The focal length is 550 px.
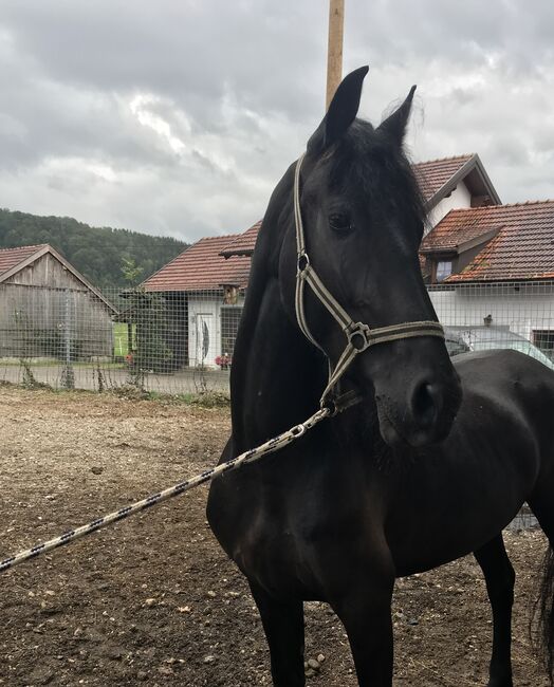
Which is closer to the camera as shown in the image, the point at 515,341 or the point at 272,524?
the point at 272,524

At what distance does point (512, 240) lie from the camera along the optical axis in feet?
45.4

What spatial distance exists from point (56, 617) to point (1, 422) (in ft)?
18.7

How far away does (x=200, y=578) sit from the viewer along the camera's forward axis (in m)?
3.52

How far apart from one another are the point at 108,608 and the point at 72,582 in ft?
1.32

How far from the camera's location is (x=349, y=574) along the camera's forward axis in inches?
60.9

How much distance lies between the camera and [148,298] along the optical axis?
11398 millimetres

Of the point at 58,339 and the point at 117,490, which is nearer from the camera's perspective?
the point at 117,490

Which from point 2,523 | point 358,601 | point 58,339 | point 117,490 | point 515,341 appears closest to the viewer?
point 358,601

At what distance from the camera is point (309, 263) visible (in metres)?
1.42

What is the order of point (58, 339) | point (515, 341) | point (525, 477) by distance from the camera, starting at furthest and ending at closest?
point (58, 339) > point (515, 341) > point (525, 477)

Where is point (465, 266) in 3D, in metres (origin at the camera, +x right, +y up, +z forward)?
(4.67, 1.90, 13.72)

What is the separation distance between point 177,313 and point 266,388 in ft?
33.3

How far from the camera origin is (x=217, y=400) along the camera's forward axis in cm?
997

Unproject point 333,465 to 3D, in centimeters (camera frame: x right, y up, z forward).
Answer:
(16, -35, 160)

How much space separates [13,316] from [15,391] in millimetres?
2403

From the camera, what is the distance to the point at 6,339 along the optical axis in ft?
42.0

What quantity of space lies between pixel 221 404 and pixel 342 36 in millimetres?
6197

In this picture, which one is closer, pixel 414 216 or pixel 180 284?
pixel 414 216

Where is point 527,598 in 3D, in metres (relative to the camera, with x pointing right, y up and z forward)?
(1.55, -1.58, 3.43)

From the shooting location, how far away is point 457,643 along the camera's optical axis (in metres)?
2.95

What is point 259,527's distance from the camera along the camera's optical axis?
1692mm

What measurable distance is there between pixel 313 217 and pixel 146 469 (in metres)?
4.94
